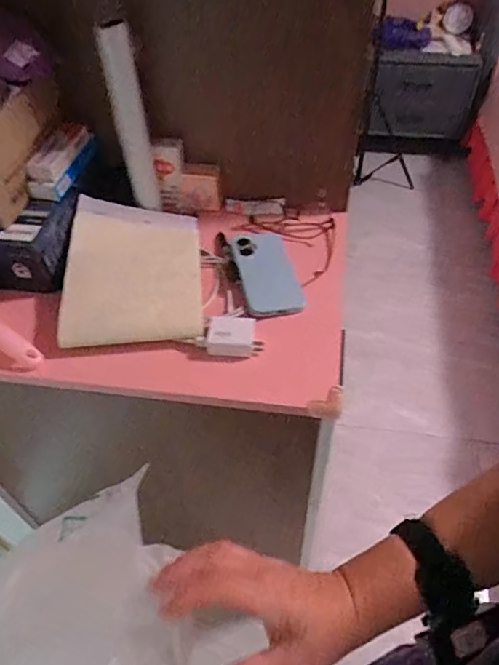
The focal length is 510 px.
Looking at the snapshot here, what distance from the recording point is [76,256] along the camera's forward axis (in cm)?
73.0

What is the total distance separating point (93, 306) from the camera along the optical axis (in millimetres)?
656

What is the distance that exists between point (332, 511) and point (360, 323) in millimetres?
622

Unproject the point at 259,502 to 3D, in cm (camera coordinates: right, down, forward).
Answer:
(1.6, 28.4, 85.9)

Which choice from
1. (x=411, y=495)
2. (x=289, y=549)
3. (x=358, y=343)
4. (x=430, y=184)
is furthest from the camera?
(x=430, y=184)

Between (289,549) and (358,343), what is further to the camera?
(358,343)

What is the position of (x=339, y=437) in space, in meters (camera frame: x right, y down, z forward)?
(0.248, 0.291, 1.423)

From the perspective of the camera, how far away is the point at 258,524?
2.876 ft

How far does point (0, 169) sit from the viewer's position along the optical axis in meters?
0.665

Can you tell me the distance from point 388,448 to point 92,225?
103.8 centimetres

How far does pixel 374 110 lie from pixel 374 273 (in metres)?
0.672

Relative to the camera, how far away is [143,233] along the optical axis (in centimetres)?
77.4

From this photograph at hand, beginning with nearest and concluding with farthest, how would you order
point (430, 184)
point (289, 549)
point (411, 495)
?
point (289, 549) → point (411, 495) → point (430, 184)

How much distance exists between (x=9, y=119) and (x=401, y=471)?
1.240m

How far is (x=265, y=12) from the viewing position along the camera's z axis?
62.1 cm

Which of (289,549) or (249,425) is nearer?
(249,425)

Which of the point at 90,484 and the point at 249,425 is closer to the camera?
the point at 249,425

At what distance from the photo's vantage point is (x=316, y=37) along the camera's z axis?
0.714 metres

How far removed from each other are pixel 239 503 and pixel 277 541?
102 millimetres

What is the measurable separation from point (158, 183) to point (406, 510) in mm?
1068

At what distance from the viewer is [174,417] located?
2.592 feet

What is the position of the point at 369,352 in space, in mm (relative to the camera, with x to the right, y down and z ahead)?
(392, 65, 1674)

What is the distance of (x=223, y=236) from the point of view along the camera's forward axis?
2.599 ft
